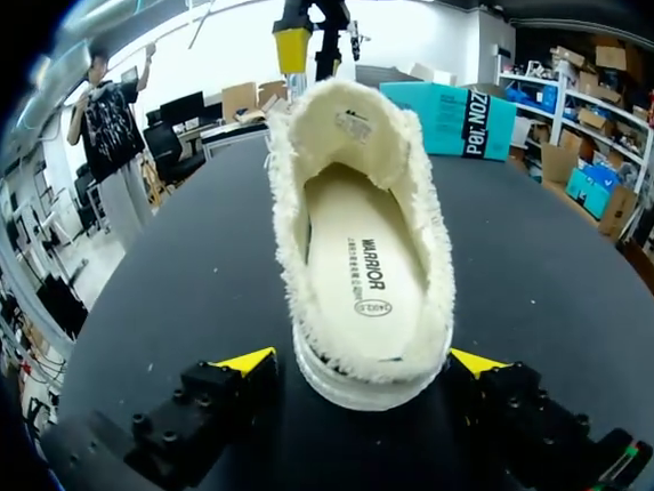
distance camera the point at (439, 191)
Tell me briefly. Looks like 11 in.
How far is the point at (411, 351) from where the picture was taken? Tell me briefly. It's roughly 3 in from the lens.
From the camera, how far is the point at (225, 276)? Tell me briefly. The camera is 7 in from the point at (225, 276).
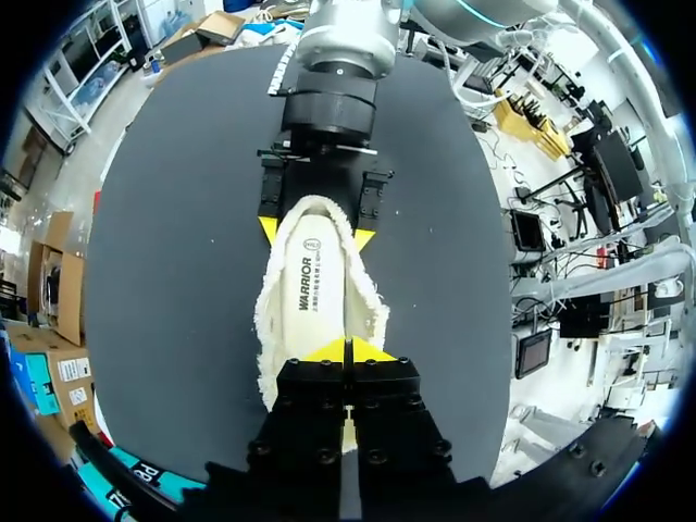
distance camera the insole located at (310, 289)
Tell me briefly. Looks like 9 in.
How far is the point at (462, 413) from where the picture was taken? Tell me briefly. It's roughly 9 in from the lens.
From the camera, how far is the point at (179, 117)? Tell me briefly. The camera is 10 in from the point at (179, 117).
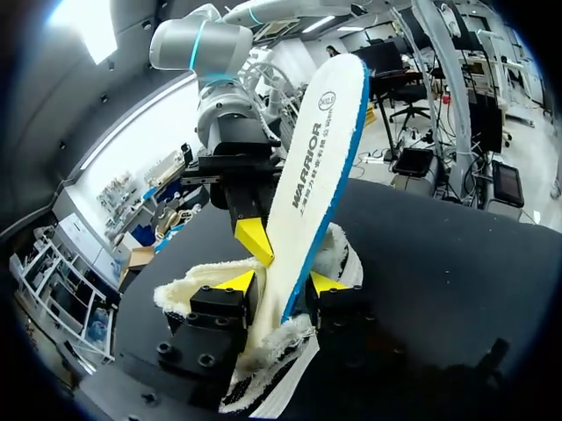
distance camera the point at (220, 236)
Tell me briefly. Looks like 14 in.
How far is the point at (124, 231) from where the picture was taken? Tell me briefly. It's roughly 119 in from the lens.
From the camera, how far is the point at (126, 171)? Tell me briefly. The camera is 124 in from the point at (126, 171).
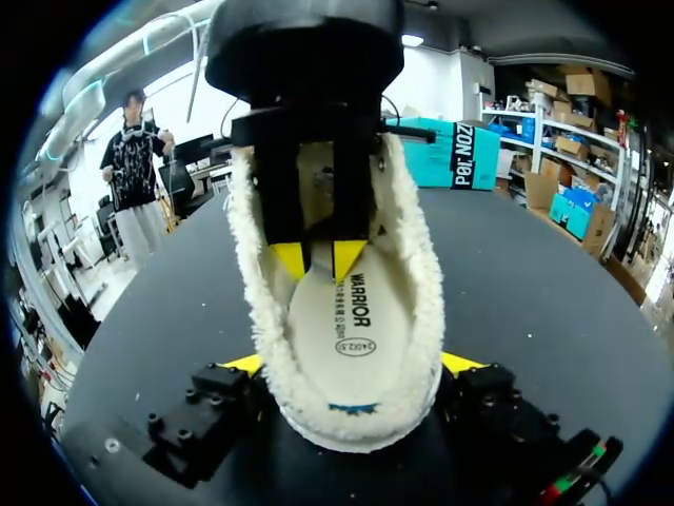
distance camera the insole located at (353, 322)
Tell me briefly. Looks like 4 in.
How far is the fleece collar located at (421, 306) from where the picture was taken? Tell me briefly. It's roughly 3 in from the lens.
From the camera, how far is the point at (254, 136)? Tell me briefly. The camera is 3 in from the point at (254, 136).
